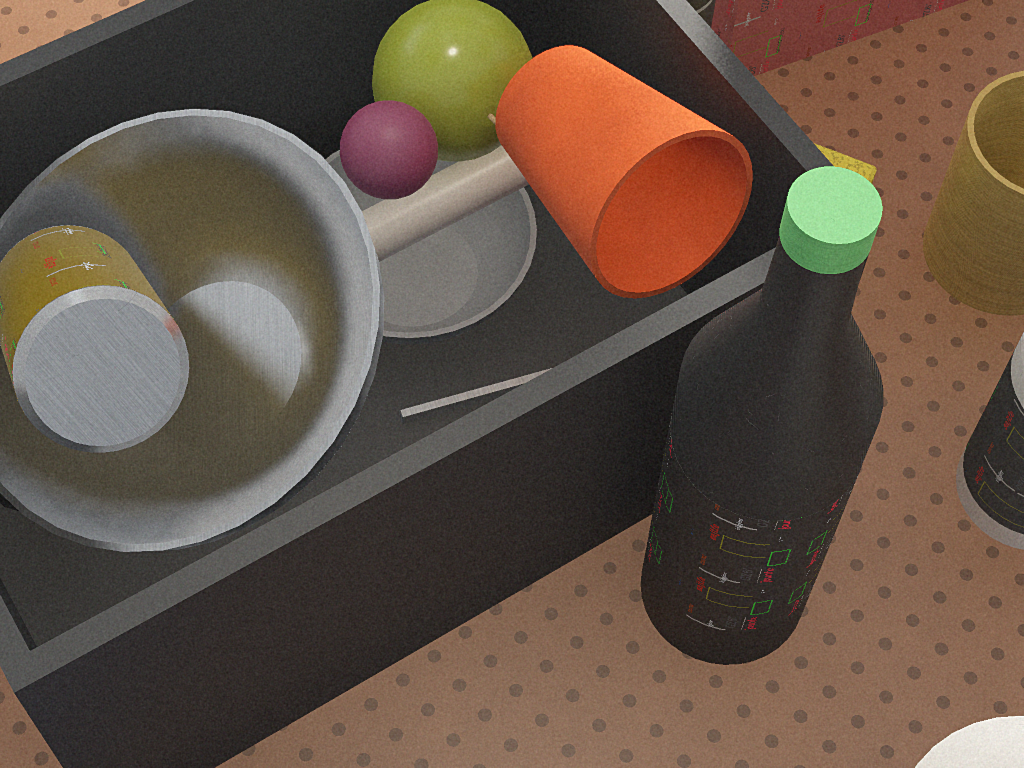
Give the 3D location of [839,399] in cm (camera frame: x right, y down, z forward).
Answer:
(11.5, 0.5, 62.5)

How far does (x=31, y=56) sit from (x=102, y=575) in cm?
23.6

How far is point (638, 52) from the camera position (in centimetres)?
81.5

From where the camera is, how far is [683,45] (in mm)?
773

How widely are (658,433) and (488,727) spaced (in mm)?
152

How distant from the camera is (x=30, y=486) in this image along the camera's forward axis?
744 millimetres

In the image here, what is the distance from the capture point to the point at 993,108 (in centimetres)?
86.5

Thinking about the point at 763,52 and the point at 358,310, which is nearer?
the point at 358,310

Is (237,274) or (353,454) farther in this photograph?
(353,454)

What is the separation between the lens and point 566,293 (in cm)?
89.7

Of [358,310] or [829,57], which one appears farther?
[829,57]

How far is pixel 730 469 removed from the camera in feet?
2.125

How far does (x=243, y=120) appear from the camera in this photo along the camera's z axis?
2.450 ft

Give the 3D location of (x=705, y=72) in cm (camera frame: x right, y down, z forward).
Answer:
(8.4, -13.5, 76.6)

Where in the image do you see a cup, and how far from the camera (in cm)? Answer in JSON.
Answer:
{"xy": [598, 145], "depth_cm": 71.4}

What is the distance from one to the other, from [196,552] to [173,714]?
13.0 centimetres

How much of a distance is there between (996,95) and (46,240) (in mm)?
450

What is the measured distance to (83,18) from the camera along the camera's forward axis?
3.237 feet
